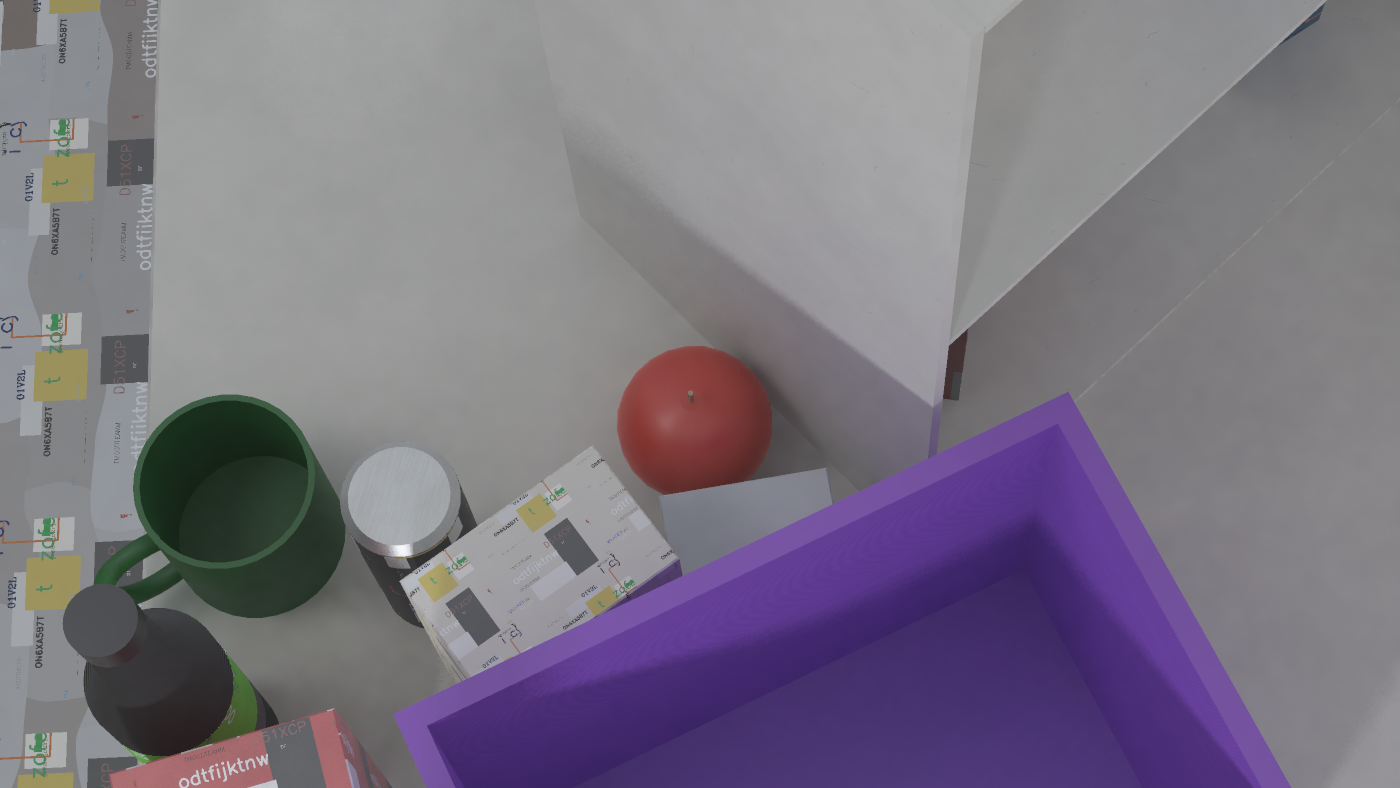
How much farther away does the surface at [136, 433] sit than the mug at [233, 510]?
about 70 centimeters
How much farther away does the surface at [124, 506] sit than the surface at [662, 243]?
about 73 centimeters
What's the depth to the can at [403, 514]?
about 124 centimeters
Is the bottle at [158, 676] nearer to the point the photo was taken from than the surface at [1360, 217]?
yes
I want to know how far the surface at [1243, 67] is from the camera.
about 113 centimeters
